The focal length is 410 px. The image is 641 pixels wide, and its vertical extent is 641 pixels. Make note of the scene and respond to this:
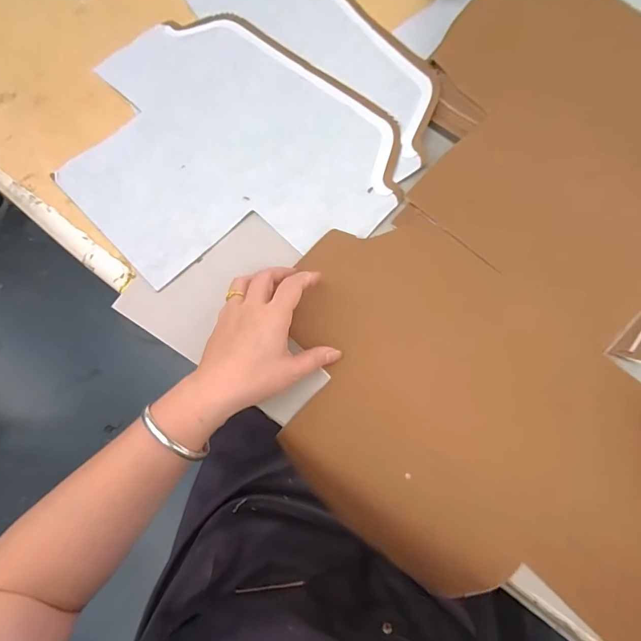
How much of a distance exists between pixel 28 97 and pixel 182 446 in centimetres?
48.8

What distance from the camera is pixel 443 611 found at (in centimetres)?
42.2

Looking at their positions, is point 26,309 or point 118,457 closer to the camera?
point 118,457

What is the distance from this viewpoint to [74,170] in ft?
1.489

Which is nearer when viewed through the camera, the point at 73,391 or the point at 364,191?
the point at 364,191

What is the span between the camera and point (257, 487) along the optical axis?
0.499 metres

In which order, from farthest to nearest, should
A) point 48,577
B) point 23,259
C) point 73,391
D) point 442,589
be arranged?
point 23,259, point 73,391, point 442,589, point 48,577

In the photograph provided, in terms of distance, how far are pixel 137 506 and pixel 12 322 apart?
1258 mm

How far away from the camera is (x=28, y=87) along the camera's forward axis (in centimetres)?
49.6

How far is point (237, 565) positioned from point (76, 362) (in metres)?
0.987

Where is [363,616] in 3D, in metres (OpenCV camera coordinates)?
(0.038, 0.262, 0.361)

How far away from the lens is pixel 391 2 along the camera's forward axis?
1.675ft

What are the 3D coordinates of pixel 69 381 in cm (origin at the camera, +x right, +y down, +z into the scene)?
(-72.1, 17.5, 115.9)

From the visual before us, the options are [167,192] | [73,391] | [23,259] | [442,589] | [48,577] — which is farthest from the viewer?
[23,259]

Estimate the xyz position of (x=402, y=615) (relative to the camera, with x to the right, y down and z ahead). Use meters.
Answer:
(0.076, 0.275, 0.381)

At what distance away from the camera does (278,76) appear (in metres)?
0.486

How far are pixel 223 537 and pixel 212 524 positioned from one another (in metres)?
0.023

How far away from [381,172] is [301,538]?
40.6 cm

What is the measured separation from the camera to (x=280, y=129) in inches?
18.16

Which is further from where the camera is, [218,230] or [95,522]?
[218,230]

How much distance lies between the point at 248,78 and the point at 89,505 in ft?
1.557

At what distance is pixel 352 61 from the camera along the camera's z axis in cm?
48.0

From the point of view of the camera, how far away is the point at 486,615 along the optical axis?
16.61 inches
